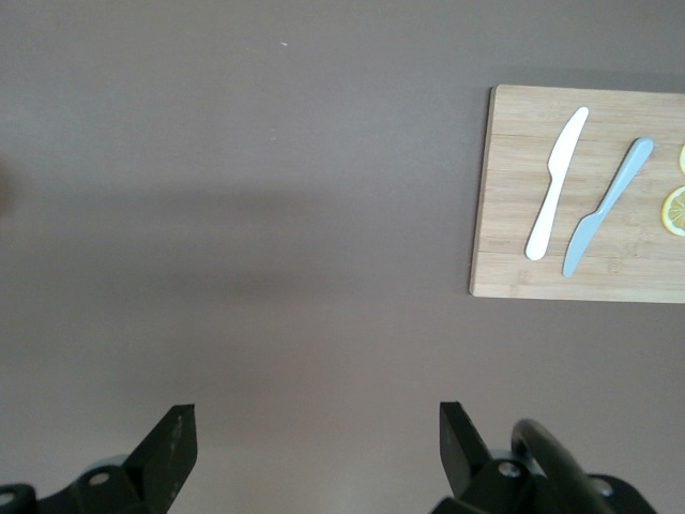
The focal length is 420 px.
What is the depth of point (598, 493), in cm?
9.2
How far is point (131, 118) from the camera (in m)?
0.45
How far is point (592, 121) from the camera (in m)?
0.46
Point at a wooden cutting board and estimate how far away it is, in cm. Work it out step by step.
Position in the image: (634, 259)
Edge pixels: (577, 298), (584, 90)
Size in the image = sqrt((584 - 577)^2 + (298 - 90)^2) = 208 px
True size: about 23.9 cm
Distance = focal length * true size / size in the image = 420 * 23.9 / 208 = 48.3 cm
